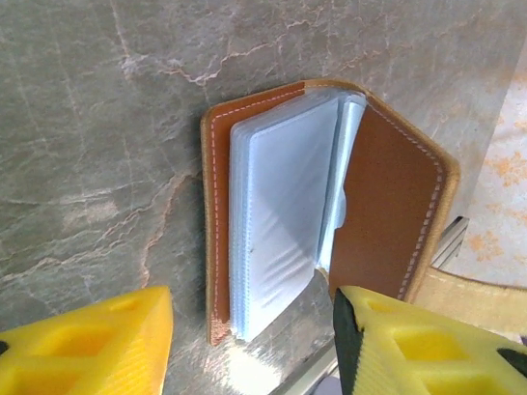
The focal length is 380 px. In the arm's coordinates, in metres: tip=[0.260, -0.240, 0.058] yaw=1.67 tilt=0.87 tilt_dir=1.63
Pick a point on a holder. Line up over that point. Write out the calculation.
Holder: at (273, 213)
Going straight down, the gripper lands at: (142, 233)
Gap right in the image ≈ 0.044 m
Gap up in the image ≈ -0.008 m, ignoring height (the point only appears above the landing spot because of the viewpoint)
Image right, in the arm's axes = (cos(yaw), sin(yaw)) = (cos(1.67), sin(1.67)) = (-0.099, 0.995)
Image up, in the arm's axes = (-sin(yaw), cos(yaw)) = (-0.995, -0.099)
Move = gap right × image right + gap up × image up = 0.044 × (-0.099, 0.995) + (-0.008) × (-0.995, -0.099) = (0.004, 0.045) m
New position = tip + move = (0.260, -0.240) + (0.004, 0.045) = (0.264, -0.195) m
Length of the move = √(0.004² + 0.045²) = 0.045 m
Lined up already (within 0.02 m)? 0.045 ≥ 0.02, so no
